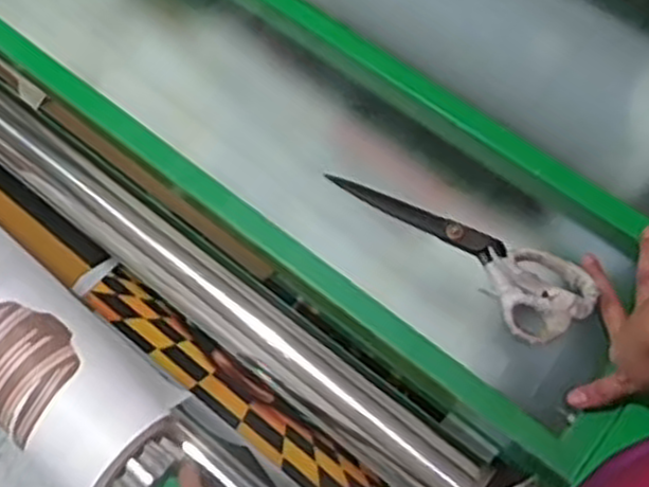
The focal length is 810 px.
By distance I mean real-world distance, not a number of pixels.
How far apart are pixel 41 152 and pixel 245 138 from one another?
0.348 metres

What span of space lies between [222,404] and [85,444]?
0.487m

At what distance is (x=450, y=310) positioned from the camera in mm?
1106

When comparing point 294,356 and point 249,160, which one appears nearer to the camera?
point 294,356

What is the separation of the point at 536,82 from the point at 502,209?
20.0cm

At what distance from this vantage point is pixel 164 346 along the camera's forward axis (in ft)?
4.349

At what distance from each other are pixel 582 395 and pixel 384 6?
704 mm

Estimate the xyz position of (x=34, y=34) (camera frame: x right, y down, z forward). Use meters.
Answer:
(-0.489, -0.353, 1.369)

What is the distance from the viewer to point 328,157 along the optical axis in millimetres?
1168

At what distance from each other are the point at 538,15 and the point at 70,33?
2.456 feet

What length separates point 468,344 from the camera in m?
1.100

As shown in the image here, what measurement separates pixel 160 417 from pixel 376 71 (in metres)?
0.452

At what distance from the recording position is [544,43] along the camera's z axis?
116.6cm

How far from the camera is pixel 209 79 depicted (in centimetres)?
123.7

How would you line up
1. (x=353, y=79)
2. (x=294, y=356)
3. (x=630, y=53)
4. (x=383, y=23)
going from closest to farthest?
(x=294, y=356) → (x=353, y=79) → (x=630, y=53) → (x=383, y=23)

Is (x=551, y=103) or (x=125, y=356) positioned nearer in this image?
(x=125, y=356)

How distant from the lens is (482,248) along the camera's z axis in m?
0.820

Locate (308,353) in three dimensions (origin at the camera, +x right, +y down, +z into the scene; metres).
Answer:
(-0.016, 0.109, 0.812)

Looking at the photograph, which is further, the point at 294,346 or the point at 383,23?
the point at 383,23

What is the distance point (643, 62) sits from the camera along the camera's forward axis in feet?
3.701

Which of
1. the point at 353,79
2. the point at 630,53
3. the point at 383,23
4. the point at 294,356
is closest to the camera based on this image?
the point at 294,356

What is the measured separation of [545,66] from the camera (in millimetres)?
1179

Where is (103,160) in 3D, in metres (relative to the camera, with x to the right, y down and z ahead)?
(-0.247, -0.093, 0.907)
